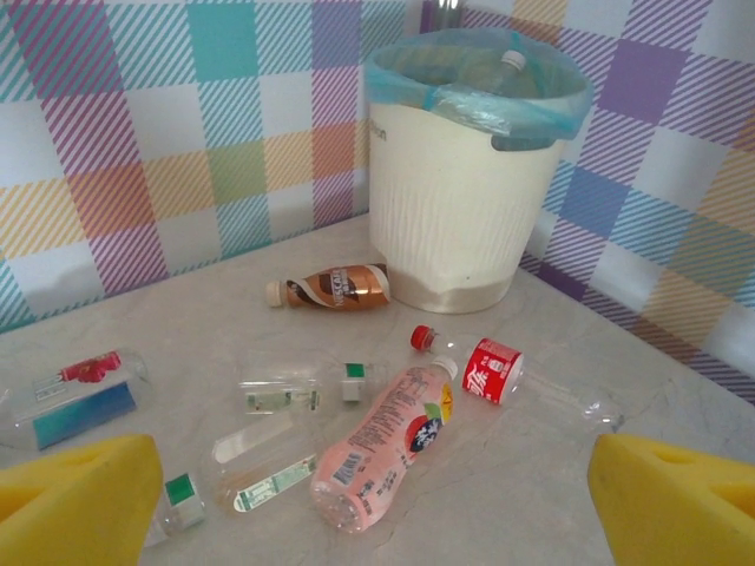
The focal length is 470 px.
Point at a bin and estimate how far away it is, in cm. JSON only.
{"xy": [448, 212], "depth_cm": 54.4}
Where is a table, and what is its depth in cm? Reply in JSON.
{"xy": [661, 390], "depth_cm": 56.3}
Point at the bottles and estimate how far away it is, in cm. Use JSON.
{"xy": [383, 453], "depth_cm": 39.8}
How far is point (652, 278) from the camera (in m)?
0.669
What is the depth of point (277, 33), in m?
0.620
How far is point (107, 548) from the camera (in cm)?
7.6
